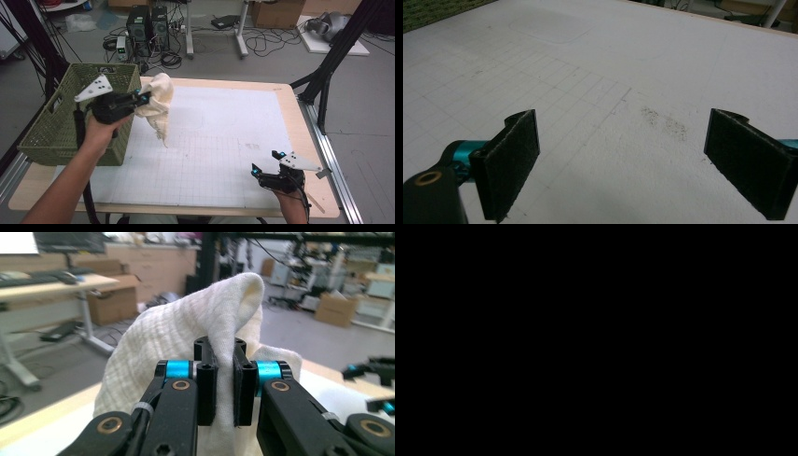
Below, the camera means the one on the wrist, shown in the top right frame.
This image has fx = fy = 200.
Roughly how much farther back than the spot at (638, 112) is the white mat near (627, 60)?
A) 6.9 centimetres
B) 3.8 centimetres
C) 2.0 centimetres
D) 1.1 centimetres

A) 6.9 centimetres

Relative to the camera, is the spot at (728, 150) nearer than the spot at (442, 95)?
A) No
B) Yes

B) Yes

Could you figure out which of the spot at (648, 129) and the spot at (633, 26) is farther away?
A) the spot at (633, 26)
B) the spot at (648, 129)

A) the spot at (633, 26)

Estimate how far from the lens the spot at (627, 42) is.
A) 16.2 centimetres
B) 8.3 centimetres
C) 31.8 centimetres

C) 31.8 centimetres

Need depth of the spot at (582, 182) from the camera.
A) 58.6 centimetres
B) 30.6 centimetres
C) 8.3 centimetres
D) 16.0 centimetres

D) 16.0 centimetres

